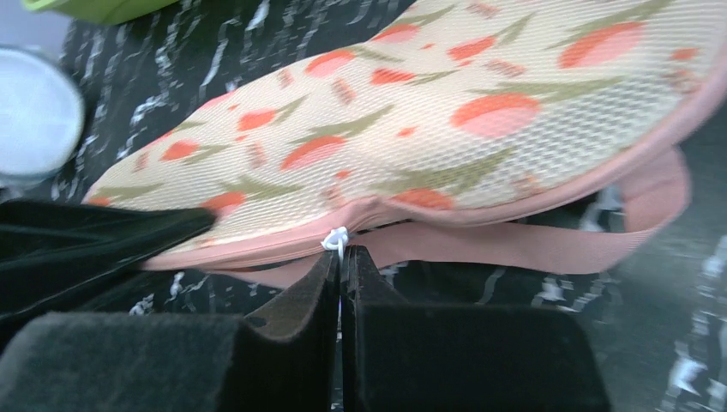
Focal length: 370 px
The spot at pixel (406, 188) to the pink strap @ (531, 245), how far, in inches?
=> 4.3
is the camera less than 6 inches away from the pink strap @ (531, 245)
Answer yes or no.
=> no
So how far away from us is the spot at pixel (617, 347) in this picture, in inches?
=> 7.4
